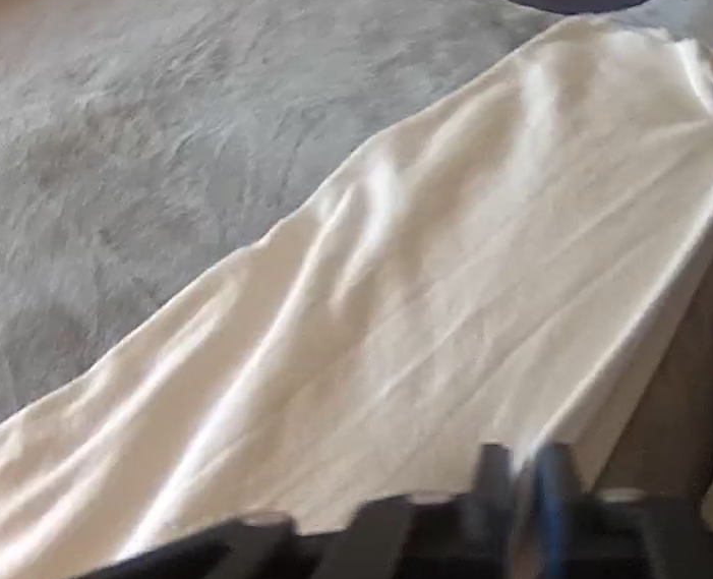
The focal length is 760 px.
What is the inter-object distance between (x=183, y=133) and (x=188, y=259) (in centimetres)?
7.1

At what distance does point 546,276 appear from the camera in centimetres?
19.8

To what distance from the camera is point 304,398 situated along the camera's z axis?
18.4 cm

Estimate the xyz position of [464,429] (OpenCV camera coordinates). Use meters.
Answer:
(0.024, 0.032, 0.172)

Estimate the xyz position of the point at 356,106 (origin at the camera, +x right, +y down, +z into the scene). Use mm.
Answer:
(-1, -66, 273)

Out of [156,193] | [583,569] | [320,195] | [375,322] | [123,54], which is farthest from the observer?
[123,54]

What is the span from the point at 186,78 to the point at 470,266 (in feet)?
0.56

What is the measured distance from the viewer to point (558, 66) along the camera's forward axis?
0.26m

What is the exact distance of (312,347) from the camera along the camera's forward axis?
0.632 ft

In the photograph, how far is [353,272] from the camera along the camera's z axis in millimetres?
207

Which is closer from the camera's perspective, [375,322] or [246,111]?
[375,322]

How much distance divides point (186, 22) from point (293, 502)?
10.11 inches

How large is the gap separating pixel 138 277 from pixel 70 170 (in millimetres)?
76

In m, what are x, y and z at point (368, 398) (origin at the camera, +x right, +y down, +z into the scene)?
(0.003, 0.026, 0.182)

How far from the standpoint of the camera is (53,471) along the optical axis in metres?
0.18

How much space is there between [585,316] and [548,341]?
1.2 cm

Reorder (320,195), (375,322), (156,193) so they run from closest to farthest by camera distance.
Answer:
(375,322)
(320,195)
(156,193)

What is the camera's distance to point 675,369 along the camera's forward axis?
184mm

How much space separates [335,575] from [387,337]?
114mm

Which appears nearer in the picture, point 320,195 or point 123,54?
point 320,195

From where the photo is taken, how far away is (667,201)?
8.23 inches

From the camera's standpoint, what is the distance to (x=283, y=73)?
0.30 metres
